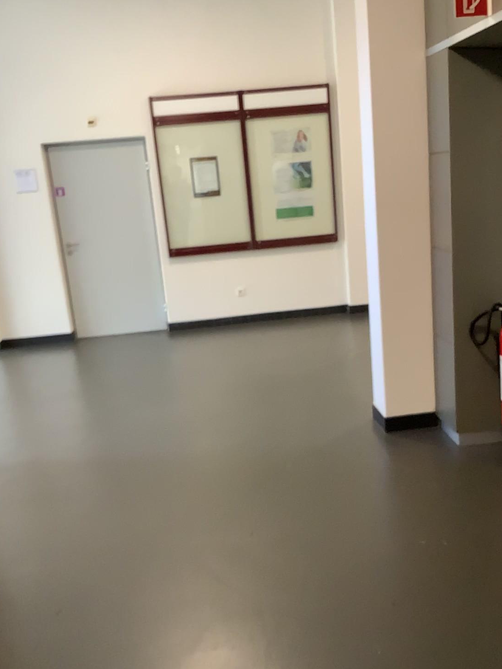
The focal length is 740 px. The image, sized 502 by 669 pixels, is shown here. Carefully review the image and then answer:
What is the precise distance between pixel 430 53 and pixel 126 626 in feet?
9.72

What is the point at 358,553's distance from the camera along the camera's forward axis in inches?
119

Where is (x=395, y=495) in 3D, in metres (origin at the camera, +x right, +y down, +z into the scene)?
(0.70, 0.78, 3.55)

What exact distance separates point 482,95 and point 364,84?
2.14ft

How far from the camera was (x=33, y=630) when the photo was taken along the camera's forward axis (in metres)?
2.72

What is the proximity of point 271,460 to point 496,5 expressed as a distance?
2.48 meters

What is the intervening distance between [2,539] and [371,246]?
2.47m

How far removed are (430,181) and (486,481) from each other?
1636 mm

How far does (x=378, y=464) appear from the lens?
3.95 meters

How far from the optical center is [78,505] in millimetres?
3756

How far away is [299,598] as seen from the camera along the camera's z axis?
108 inches

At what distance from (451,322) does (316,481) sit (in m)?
1.19

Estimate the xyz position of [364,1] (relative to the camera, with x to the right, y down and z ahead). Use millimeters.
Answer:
(602, -1752, 3940)

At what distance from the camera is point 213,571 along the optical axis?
301cm

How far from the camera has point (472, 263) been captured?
3.97m

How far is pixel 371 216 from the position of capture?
13.7 ft

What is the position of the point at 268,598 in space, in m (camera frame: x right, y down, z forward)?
(0.07, 1.00, 2.77)

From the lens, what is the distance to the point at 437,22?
12.0 ft
